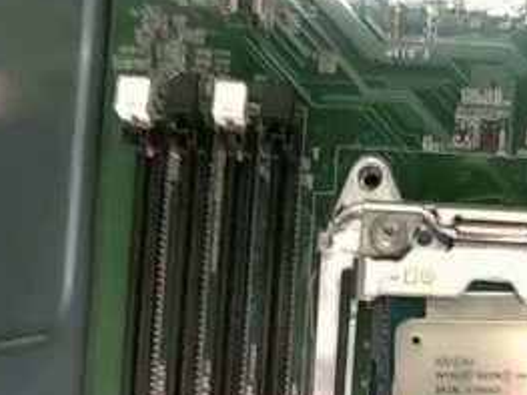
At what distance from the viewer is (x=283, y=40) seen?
0.603 ft

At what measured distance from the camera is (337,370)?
173 mm

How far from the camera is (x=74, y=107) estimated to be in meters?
0.181

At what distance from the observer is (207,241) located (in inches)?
7.09

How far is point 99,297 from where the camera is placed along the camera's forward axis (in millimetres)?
184

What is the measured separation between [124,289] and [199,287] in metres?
0.017

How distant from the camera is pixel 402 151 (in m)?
0.177

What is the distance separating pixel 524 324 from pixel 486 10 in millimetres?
70

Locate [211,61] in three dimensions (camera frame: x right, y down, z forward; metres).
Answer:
(-0.011, -0.031, 0.187)

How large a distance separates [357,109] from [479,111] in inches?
1.08

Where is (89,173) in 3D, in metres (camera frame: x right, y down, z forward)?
(-0.039, -0.005, 0.185)

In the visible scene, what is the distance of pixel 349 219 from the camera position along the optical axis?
17.5 cm

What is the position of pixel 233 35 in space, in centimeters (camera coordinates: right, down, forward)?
(-0.6, -3.7, 18.6)

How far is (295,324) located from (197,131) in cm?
4.7

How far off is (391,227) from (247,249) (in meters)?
0.033

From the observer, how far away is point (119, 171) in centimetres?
18.5

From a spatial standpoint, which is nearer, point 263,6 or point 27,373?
point 27,373

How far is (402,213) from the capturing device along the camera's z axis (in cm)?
17.1

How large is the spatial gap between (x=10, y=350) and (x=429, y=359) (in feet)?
0.274
